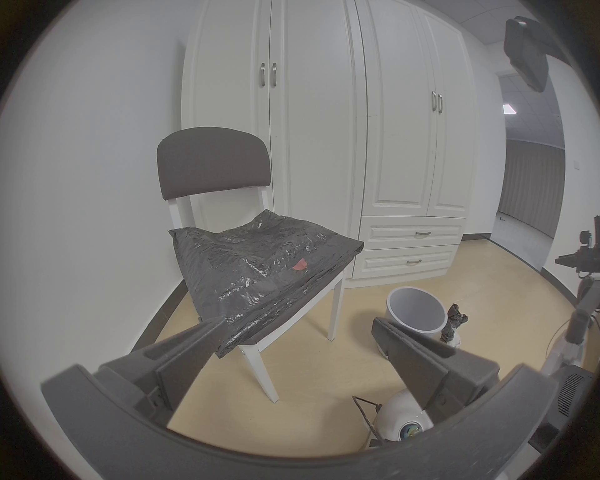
Which is the far one, point 447,206 or point 254,333?
Point 447,206
Can you tell me which is farther away, point 239,221 or point 221,264?
Point 239,221
Figure out whether point 244,183 or point 379,162 is nearer the camera.
Point 244,183
Roughly how far is point 447,206 from point 239,221 in the actual scene?
1132mm
Distance, point 277,186 to point 254,333?
578mm
From where this photo was taken, how far away is point 277,186?
658mm
Find the distance between point 379,162 and point 244,183.
568mm
